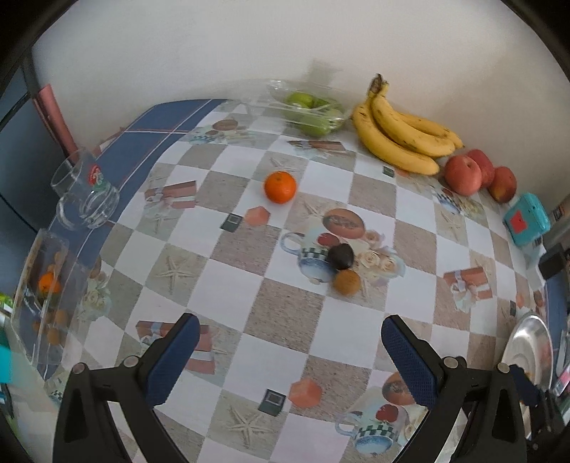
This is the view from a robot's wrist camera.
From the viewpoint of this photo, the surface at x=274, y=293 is 9 inches away.
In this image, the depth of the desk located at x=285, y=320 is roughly 8 inches.
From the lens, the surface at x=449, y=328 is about 8 inches away.
